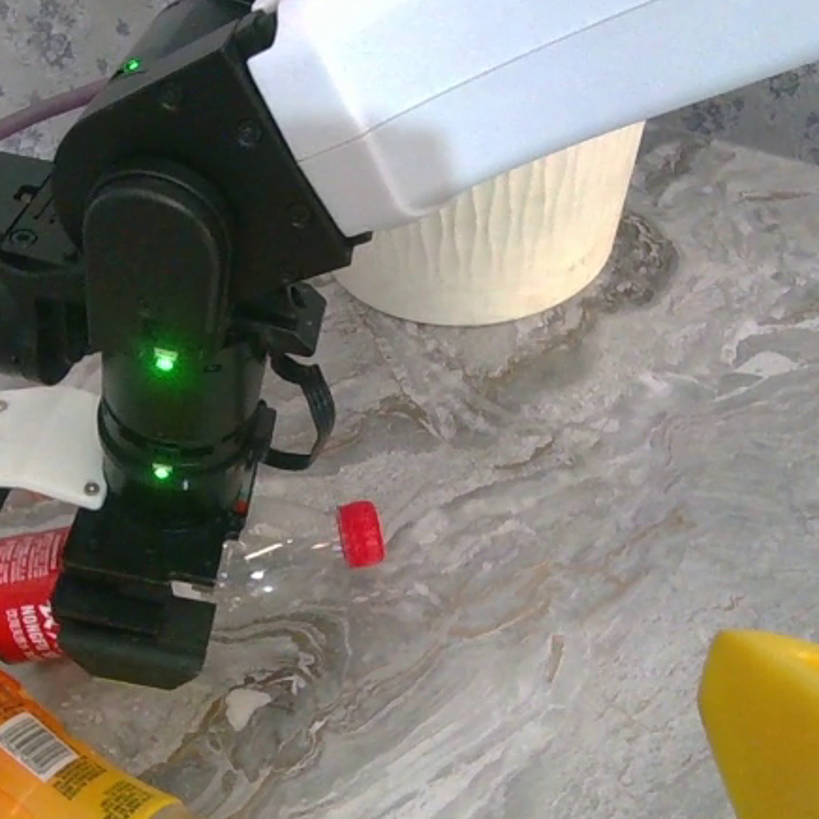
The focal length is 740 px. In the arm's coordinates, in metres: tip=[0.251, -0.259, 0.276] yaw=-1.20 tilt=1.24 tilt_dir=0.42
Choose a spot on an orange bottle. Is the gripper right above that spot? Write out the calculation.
Orange bottle: at (68, 780)
Spot straight below the gripper: below the image
Gap right in the image ≈ -0.130 m
Gap up in the image ≈ 0.054 m
Image right, in the arm's axes = (cos(yaw), sin(yaw)) = (cos(-1.20), sin(-1.20)) = (0.362, -0.932)
Image up, in the arm's axes = (-sin(yaw), cos(yaw)) = (0.932, 0.362)
Move = gap right × image right + gap up × image up = -0.130 × (0.362, -0.932) + 0.054 × (0.932, 0.362) = (0.003, 0.141) m
New position = tip + move = (0.251, -0.259) + (0.003, 0.141) = (0.254, -0.118) m
Length of the move = √(0.003² + 0.141²) = 0.141 m
Lined up (within 0.02 m)? 0.141 ≥ 0.02, so no
